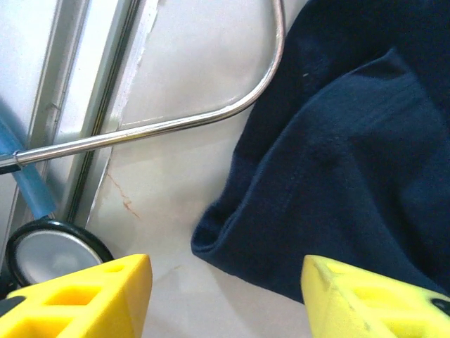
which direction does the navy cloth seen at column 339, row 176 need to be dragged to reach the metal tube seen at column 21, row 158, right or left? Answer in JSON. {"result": "left"}
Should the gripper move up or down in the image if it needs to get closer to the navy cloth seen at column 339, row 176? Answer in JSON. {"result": "up"}
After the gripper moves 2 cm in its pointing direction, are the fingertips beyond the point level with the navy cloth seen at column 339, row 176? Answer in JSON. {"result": false}
